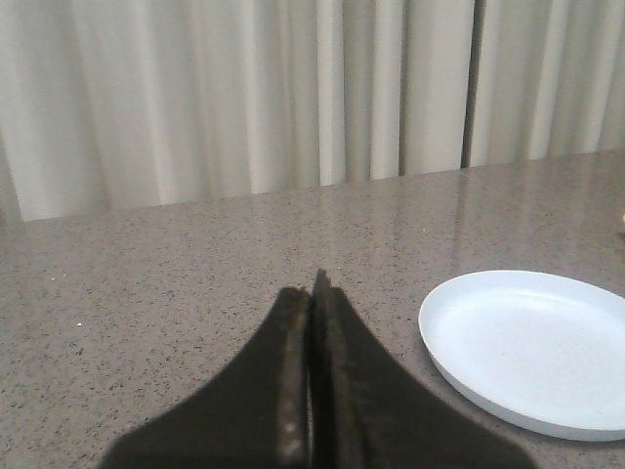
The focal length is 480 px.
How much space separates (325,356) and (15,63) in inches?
25.44

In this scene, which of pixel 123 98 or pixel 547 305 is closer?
pixel 547 305

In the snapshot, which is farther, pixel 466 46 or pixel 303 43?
pixel 466 46

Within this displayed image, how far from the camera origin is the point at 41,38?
0.59 m

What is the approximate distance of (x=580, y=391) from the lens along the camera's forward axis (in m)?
0.33

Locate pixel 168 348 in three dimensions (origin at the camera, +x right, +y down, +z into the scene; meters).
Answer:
(-0.117, 0.109, 0.389)

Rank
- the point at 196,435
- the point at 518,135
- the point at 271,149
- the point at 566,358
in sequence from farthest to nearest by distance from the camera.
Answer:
1. the point at 518,135
2. the point at 271,149
3. the point at 566,358
4. the point at 196,435

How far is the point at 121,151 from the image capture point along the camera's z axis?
678mm

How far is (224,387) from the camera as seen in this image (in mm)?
73

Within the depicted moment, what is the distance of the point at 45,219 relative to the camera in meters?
0.65

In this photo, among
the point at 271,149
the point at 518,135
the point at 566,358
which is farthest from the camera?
the point at 518,135

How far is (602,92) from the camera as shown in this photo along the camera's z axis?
2.716ft

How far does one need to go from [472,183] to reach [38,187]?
0.61 m

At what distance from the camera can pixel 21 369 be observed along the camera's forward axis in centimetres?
37.1

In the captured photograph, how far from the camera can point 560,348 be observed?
371mm

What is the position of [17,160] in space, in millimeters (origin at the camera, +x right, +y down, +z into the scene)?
(-386, -68, 630)

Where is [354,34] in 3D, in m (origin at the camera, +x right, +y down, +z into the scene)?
(0.061, -0.259, 0.699)

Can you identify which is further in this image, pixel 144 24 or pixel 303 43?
pixel 303 43

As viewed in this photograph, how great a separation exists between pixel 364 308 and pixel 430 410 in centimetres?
36.8

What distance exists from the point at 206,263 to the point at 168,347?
141mm

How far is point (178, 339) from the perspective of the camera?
0.40 meters

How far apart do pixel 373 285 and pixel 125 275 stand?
25.8 cm

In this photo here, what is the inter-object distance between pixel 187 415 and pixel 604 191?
2.450 feet
